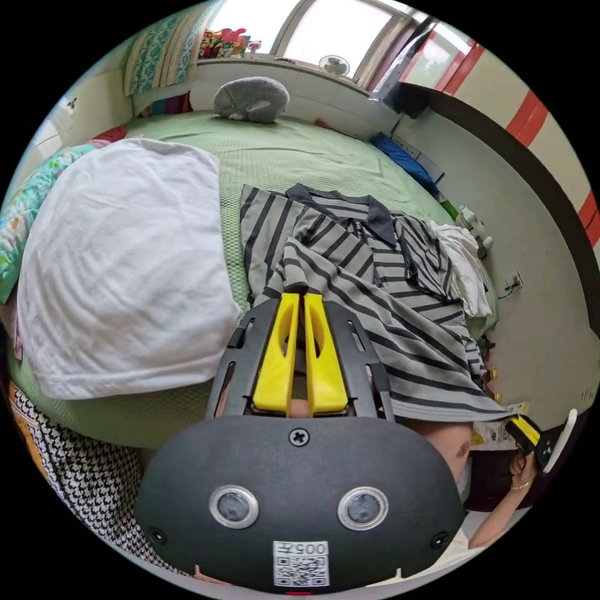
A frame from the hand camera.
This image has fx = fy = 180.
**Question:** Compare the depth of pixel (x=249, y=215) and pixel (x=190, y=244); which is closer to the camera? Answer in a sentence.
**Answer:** Between pixel (x=249, y=215) and pixel (x=190, y=244), the one that comes first in depth is pixel (x=190, y=244).

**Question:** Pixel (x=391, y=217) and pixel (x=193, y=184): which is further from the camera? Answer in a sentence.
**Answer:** Of the two, pixel (x=391, y=217) and pixel (x=193, y=184), the farther is pixel (x=391, y=217).

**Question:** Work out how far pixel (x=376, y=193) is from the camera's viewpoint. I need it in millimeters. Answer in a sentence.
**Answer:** Pixel (x=376, y=193) appears at a camera distance of 542mm.

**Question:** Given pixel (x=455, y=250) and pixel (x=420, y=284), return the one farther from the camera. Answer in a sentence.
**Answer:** Looking at pixel (x=455, y=250) and pixel (x=420, y=284), the one further back is pixel (x=455, y=250).

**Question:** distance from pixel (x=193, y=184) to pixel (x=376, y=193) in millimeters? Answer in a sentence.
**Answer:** The 3D distance between pixel (x=193, y=184) and pixel (x=376, y=193) comes to 598mm.

